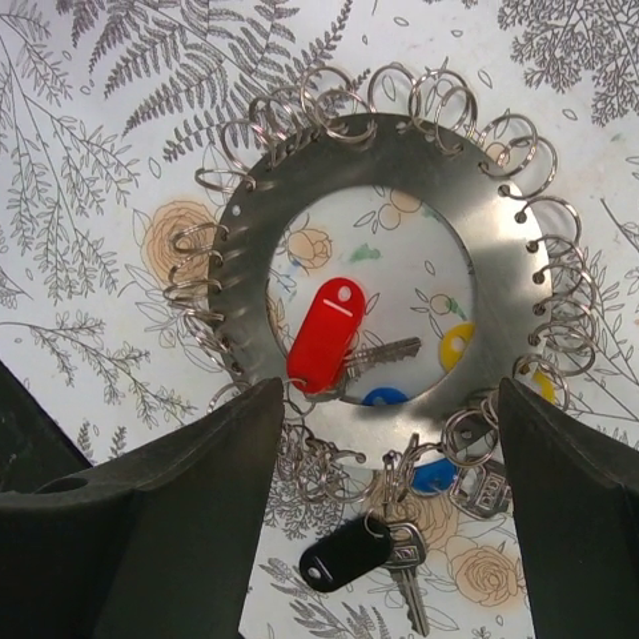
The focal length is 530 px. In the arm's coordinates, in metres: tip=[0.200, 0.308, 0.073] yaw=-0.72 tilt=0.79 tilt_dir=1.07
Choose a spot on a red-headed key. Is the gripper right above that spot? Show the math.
Red-headed key: pixel (334, 316)
Going straight down, the gripper lands at: (424, 357)
Gap right in the image ≈ -0.035 m
Gap up in the image ≈ 0.016 m
Image right, in the arm's axes = (cos(yaw), sin(yaw)) = (cos(-0.72), sin(-0.72)) = (0.752, -0.659)
Image up, in the arm's axes = (-sin(yaw), cos(yaw)) = (0.659, 0.752)
Move = gap right * image right + gap up * image up = -0.035 * (0.752, -0.659) + 0.016 * (0.659, 0.752) = (-0.016, 0.035) m
Goal = tip + move = (0.200, 0.308) + (-0.016, 0.035) = (0.184, 0.343) m
Length of the move = sqrt((-0.016)^2 + 0.035^2) = 0.038 m
Lined up (within 0.02 m)? 0.038 >= 0.02, so no
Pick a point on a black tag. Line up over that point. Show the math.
Black tag: pixel (358, 546)
Going straight down, the gripper lands at: (424, 357)
Gap right in the image ≈ -0.027 m
Gap up in the image ≈ -0.083 m
Image right, in the arm's axes = (cos(yaw), sin(yaw)) = (cos(-0.72), sin(-0.72)) = (0.752, -0.659)
Image up, in the arm's axes = (-sin(yaw), cos(yaw)) = (0.659, 0.752)
Move = gap right * image right + gap up * image up = -0.027 * (0.752, -0.659) + (-0.083) * (0.659, 0.752) = (-0.075, -0.045) m
Goal = tip + move = (0.200, 0.308) + (-0.075, -0.045) = (0.125, 0.263) m
Length of the move = sqrt((-0.075)^2 + (-0.045)^2) = 0.087 m
Already lined up (within 0.02 m)? 0.087 >= 0.02, so no
